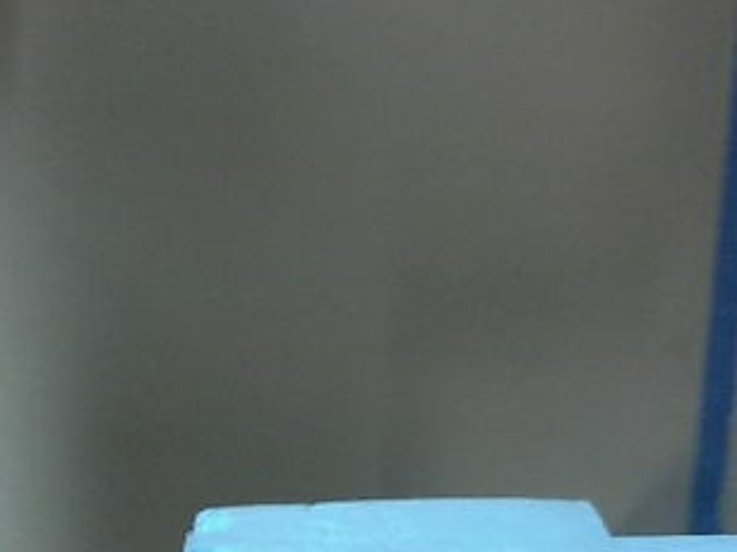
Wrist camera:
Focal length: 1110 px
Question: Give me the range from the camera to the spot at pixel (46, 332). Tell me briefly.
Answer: It's roughly 284 mm from the lens.

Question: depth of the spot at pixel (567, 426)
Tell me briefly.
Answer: 302 mm, roughly.

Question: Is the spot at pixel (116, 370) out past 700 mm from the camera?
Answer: Nope

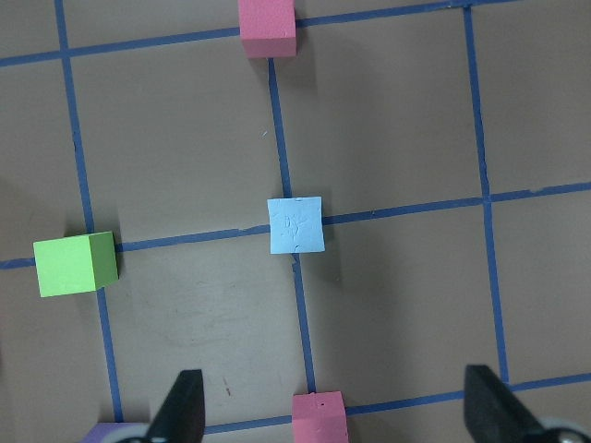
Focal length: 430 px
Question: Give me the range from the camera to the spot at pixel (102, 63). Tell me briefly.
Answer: It's roughly 504 mm from the lens.

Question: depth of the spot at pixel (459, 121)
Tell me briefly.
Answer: 515 mm, roughly.

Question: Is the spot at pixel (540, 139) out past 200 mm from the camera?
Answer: Yep

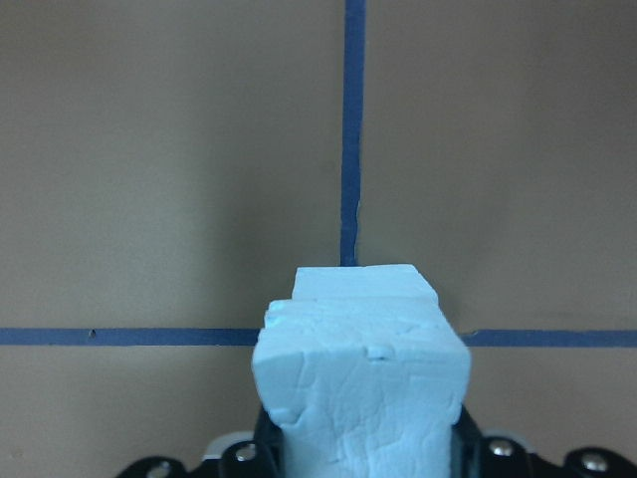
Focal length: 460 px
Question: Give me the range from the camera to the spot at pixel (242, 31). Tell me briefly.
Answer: It's roughly 224 mm from the lens.

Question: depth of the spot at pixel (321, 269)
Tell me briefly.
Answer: 227 mm, roughly.

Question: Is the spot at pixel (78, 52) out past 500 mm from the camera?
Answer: Nope

